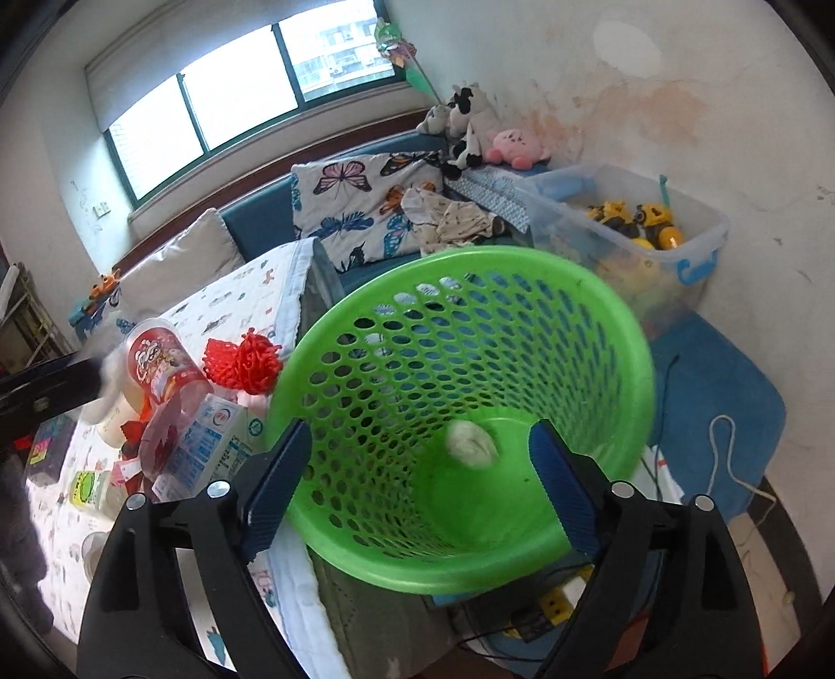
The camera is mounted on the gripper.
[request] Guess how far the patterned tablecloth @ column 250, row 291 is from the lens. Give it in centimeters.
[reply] 46 cm
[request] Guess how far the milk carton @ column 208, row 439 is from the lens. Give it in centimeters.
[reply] 20 cm
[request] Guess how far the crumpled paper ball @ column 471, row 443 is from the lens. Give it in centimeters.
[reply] 39 cm
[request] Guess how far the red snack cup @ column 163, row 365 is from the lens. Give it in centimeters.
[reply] 24 cm
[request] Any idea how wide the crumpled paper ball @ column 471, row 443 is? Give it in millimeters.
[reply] 55 mm
